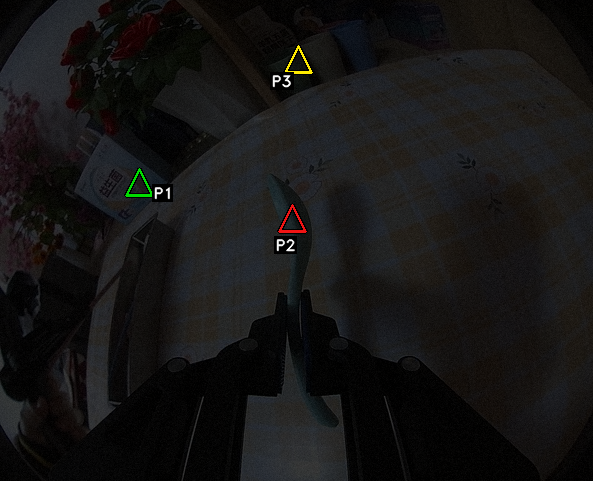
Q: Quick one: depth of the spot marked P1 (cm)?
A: 50.3
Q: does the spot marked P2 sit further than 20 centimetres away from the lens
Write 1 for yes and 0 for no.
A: 0
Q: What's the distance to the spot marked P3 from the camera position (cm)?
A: 28.1
